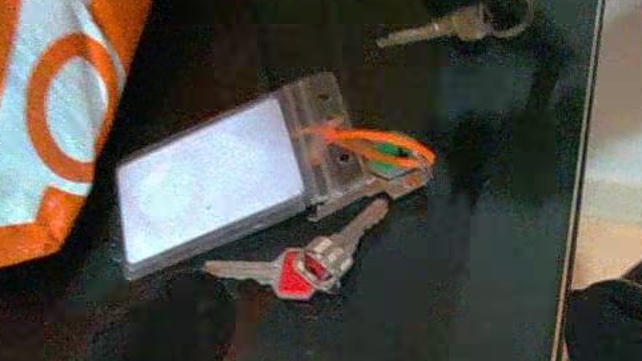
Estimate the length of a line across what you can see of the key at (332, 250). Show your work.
Physical size ≈ 3.7 cm
Edges: (309, 281), (365, 208)
Apparent size = √((365 − 309)² + (281 − 208)²) = 92 px
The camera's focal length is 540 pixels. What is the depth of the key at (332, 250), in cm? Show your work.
Depth = focal length × physical size ÷ apparent size = 540 × 3.7 ÷ 92 = 21.7 cm
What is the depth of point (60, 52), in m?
0.20
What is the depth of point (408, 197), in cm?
22.0
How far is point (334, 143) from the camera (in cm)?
22.1
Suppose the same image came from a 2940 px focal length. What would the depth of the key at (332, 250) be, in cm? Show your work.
Depth = focal length × physical size ÷ apparent size = 2940 × 3.7 ÷ 92 = 118.2 cm
